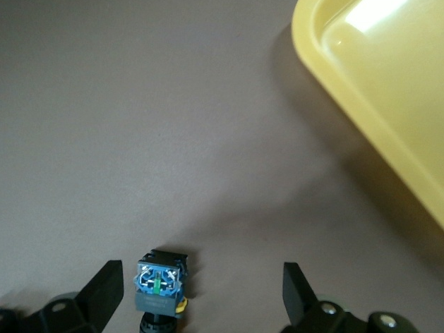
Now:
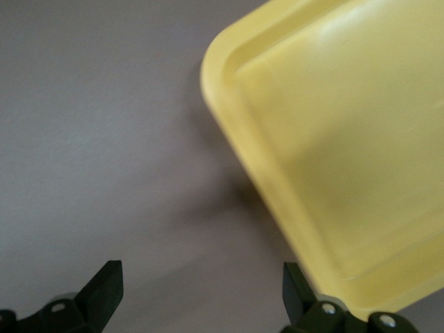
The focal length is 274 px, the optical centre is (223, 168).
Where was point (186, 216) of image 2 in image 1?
[287, 197]
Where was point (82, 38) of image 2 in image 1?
[166, 35]
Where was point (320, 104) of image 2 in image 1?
[424, 48]
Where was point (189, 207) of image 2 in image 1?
[289, 187]
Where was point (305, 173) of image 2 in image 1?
[418, 130]
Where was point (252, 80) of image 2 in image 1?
[339, 39]
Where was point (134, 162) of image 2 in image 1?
[226, 147]
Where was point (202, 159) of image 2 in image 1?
[297, 132]
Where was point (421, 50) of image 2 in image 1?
out of view
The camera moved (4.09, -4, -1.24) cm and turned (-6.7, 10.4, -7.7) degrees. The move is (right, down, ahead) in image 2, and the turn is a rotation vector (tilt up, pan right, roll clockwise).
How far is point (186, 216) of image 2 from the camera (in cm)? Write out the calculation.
Same point in image 1: (287, 197)
Lens distortion: small
Without the rotation = (287, 197) rotated by (6.7, -10.4, 7.7) degrees = (234, 169)
Shift in x = 234 − 186 = 48 px
Pixels from centre = 234 − 223 = 11 px
Depth = (focal length × move right − pixels from centre × move ahead) / shift = (274 × 4.09 − 11 × (-1.24)) / 48 = (1120.66 − (-13.64)) / 48 = 1134.3 / 48 = 23.6 cm
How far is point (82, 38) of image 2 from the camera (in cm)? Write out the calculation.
Same point in image 1: (166, 35)
Lens distortion: small
Without the rotation = (166, 35) rotated by (6.7, -10.4, 7.7) degrees = (129, -27)
Shift in y = -27 − 38 = -65 px
Pixels from centre = -27 − 168 = -195 px
Depth = (focal length × move down − pixels from centre × move ahead) / shift = (274 × (-4) − (-195) × (-1.24)) / (-65) = (-1096 − 241.8) / (-65) = -1337.8 / (-65) = 20.6 cm
